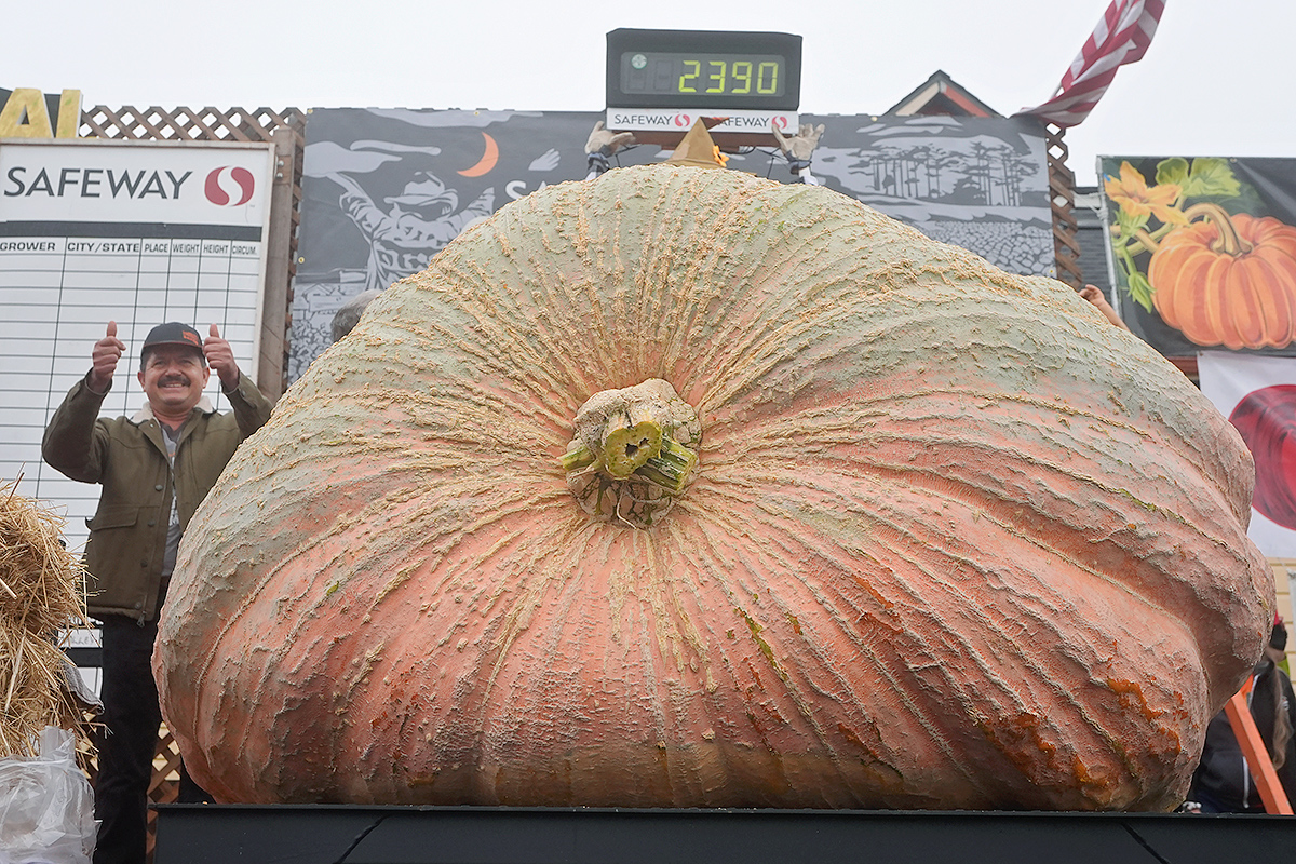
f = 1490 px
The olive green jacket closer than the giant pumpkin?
no
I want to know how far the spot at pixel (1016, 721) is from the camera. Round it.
7ft
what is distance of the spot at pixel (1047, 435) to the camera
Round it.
8ft
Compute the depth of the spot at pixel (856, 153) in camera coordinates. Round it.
17ft
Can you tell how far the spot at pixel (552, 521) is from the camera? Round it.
8ft
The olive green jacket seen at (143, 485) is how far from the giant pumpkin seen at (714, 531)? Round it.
6ft
